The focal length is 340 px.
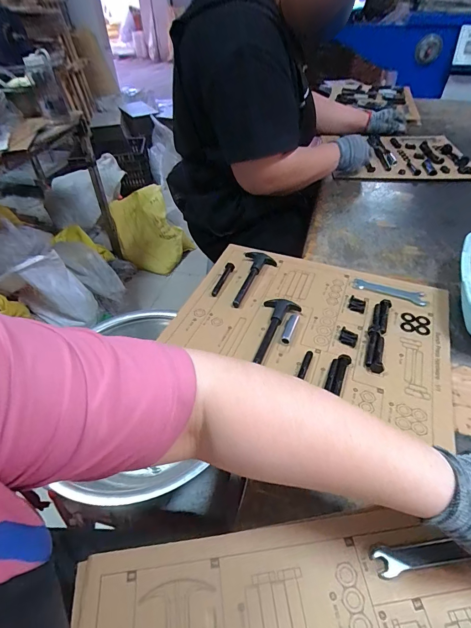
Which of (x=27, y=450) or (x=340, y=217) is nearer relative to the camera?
(x=27, y=450)

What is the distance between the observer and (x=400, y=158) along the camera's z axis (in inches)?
38.25

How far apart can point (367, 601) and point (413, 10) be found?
2.76 m

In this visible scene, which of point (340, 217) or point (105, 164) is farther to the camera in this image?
point (105, 164)

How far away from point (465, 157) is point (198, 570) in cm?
115.9

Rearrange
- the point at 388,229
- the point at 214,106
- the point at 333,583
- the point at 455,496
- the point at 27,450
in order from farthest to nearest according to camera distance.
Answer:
the point at 214,106 > the point at 388,229 > the point at 333,583 > the point at 455,496 > the point at 27,450

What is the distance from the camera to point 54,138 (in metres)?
1.18

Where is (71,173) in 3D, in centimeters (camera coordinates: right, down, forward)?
(-106.7, -91.3, 224.3)

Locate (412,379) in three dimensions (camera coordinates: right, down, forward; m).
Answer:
(0.224, 0.082, 0.435)

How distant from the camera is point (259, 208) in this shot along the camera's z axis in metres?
0.85

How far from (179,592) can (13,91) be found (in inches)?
69.06

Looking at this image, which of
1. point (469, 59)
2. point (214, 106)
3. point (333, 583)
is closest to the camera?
point (333, 583)

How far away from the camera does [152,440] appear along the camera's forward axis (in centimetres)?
21.2

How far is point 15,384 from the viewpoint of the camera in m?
0.17

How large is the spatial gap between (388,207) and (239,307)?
0.48m

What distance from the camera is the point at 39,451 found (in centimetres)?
17.3

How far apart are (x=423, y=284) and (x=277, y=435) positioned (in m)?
0.47

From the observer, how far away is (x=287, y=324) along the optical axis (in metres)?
0.50

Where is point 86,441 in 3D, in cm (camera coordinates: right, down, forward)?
(-8.0, 6.8, 18.5)

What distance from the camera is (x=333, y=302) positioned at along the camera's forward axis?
54.4cm

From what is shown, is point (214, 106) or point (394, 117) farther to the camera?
point (394, 117)

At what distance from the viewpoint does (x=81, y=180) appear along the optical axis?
217.3 cm

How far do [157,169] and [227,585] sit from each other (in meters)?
2.79
